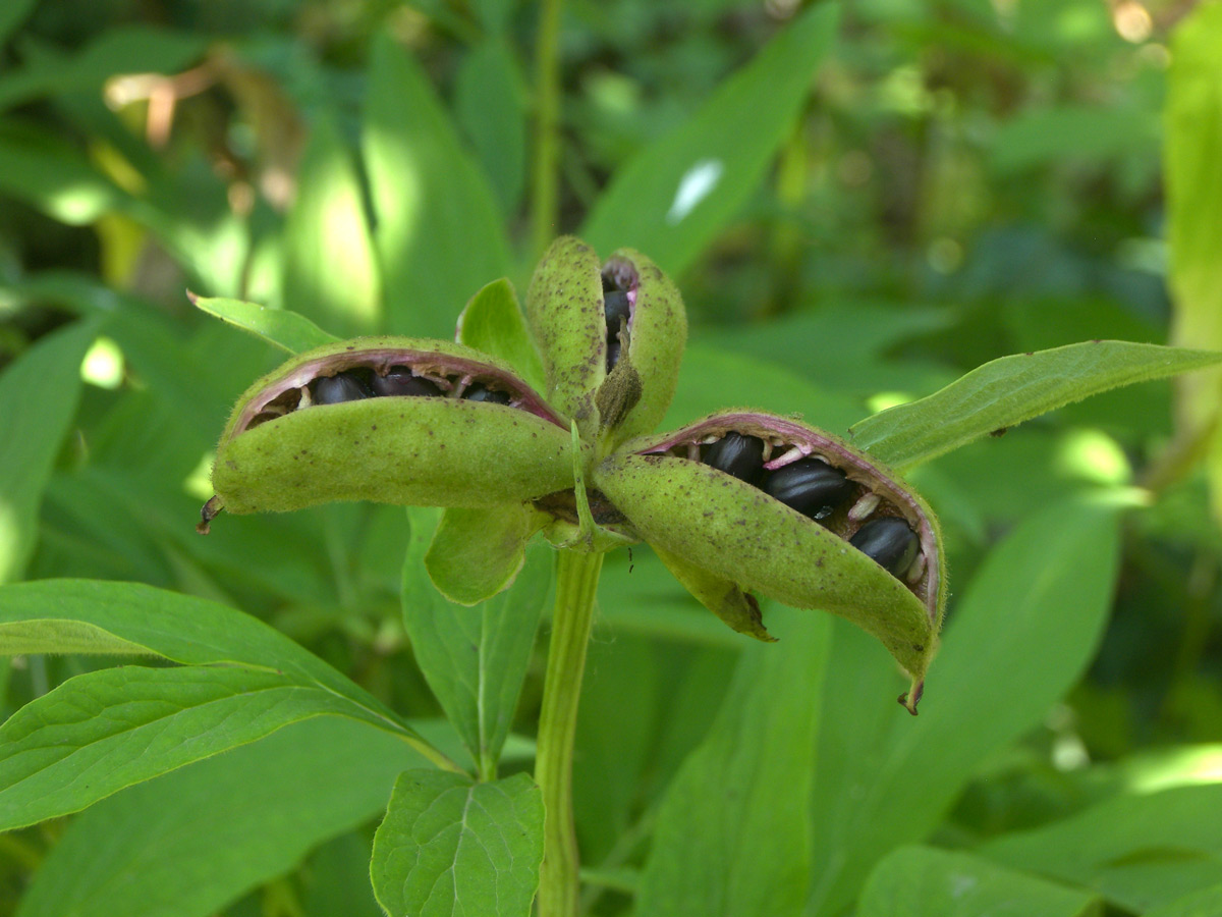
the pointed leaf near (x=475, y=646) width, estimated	1.3 centimetres
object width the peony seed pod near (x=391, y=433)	1.5 centimetres
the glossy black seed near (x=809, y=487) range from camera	15.1 centimetres
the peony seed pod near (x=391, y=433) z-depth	14.7 centimetres
